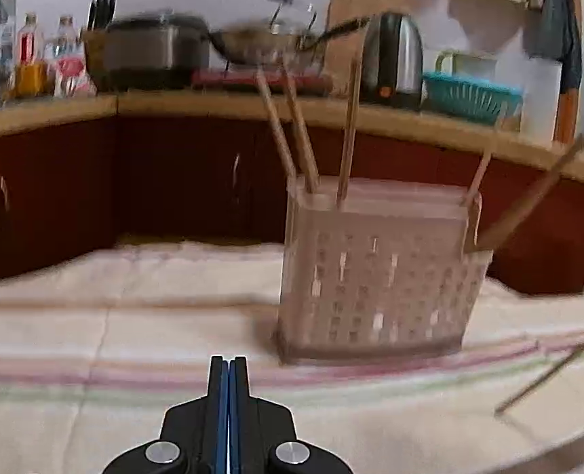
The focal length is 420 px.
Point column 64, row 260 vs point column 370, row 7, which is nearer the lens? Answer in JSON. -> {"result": "point column 64, row 260"}
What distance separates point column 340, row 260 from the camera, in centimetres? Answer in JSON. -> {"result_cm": 31}
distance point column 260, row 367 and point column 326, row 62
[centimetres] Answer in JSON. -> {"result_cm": 107}
